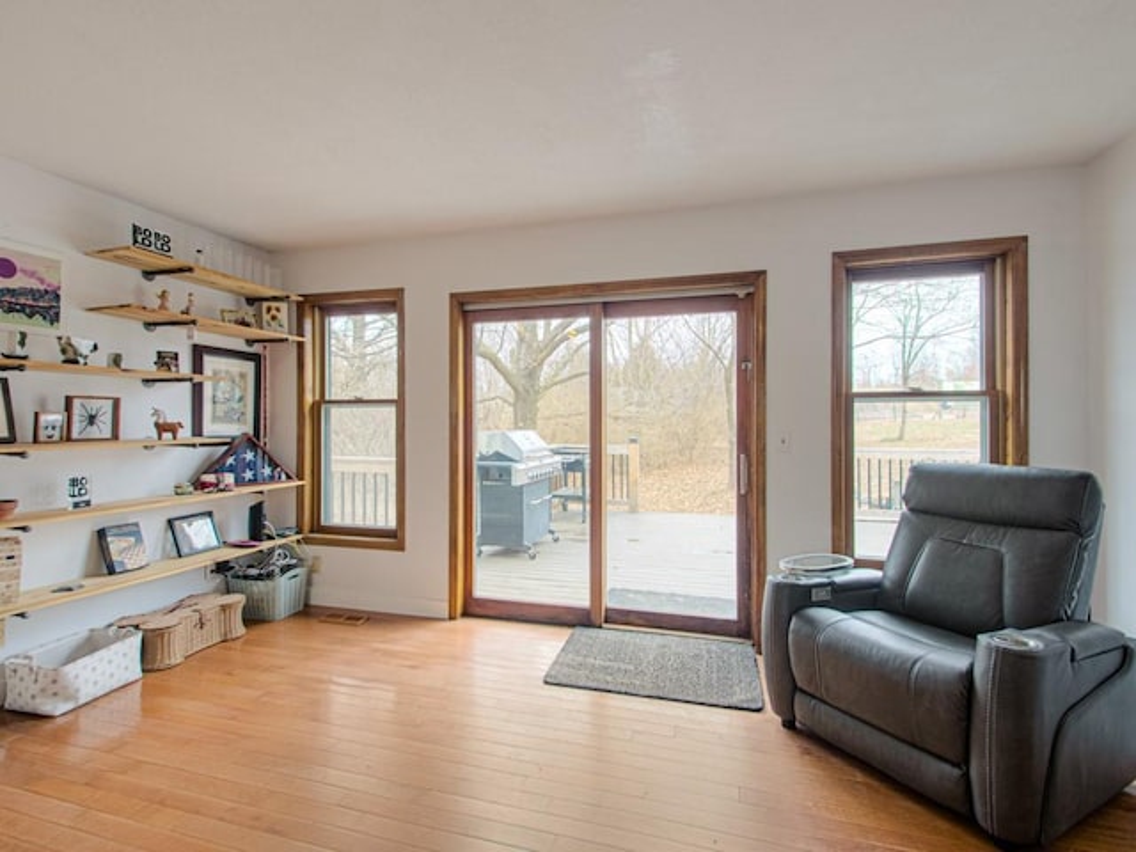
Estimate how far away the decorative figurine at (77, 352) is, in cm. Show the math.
Endpoints: (59, 349), (98, 349)
Real size ≈ 20.0 cm
Apparent size = 98 - 59 = 39 px
Focal length ≈ 560 px
Distance = focal length × real size / apparent size = 560 × 20.0 / 39 = 287.2 cm
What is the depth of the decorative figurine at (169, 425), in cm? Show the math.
Endpoints: (152, 424), (184, 424)
Real size ≈ 18.9 cm
Apparent size = 184 - 152 = 32 px
Distance = focal length × real size / apparent size = 560 × 18.9 / 32 = 330.8 cm
